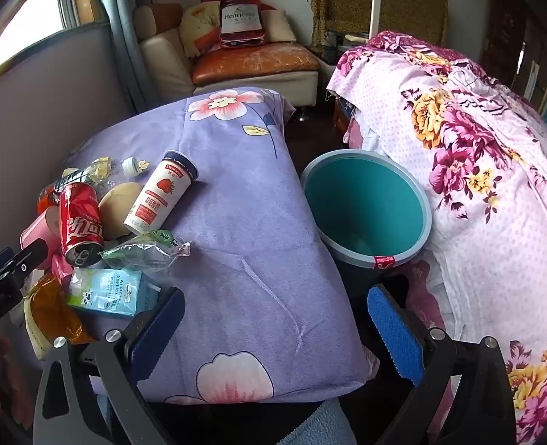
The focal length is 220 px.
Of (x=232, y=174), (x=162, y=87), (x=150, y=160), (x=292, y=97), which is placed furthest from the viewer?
(x=292, y=97)

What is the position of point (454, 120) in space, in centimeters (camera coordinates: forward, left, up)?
(27.9, -33.4, 19.1)

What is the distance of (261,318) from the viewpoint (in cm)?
19.6

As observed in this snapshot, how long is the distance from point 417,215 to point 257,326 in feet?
1.100

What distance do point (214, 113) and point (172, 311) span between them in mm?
396

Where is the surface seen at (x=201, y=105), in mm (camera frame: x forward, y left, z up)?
(428, 160, 259)

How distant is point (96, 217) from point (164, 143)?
0.213m

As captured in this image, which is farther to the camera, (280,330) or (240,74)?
(240,74)

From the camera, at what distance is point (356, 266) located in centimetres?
28.6

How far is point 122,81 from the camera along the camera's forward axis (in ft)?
2.464

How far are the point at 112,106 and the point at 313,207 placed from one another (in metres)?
1.043

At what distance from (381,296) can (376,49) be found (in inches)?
32.61

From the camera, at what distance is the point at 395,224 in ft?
1.396

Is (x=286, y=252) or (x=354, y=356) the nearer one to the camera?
(x=354, y=356)

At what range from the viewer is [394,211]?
421mm

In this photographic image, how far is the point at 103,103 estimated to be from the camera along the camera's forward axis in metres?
0.675

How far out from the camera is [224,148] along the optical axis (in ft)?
1.099

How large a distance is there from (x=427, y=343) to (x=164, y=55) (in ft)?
3.879

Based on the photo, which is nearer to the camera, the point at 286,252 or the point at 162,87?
the point at 286,252

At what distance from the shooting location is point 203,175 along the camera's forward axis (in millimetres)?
306

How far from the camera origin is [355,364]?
0.169 meters

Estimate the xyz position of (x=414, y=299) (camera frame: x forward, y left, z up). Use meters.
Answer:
(0.453, -0.352, -0.191)

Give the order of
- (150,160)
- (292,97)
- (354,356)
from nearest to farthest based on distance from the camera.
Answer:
1. (354,356)
2. (150,160)
3. (292,97)
